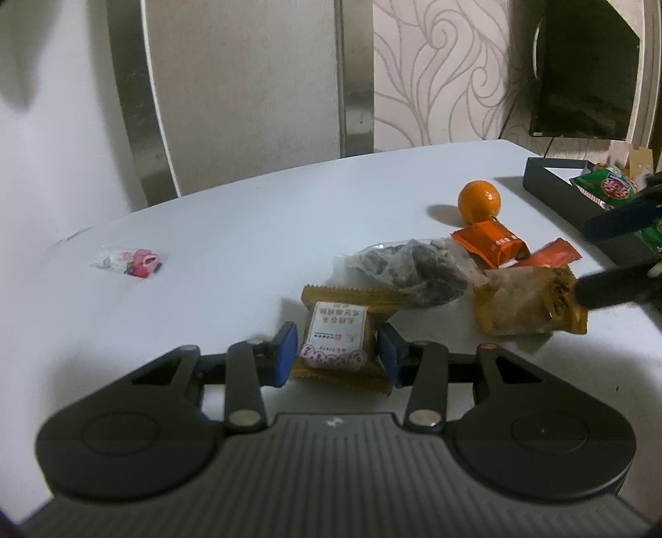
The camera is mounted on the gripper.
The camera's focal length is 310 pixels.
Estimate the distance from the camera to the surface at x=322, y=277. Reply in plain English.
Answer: The camera depth at the surface at x=322, y=277 is 0.232 metres.
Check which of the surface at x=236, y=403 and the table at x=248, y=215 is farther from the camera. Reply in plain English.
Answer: Looking at the surface at x=236, y=403 and the table at x=248, y=215, the one further back is the table at x=248, y=215.
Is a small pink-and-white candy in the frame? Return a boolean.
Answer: true
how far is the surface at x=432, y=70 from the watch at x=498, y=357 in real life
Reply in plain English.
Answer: I don't see a watch.
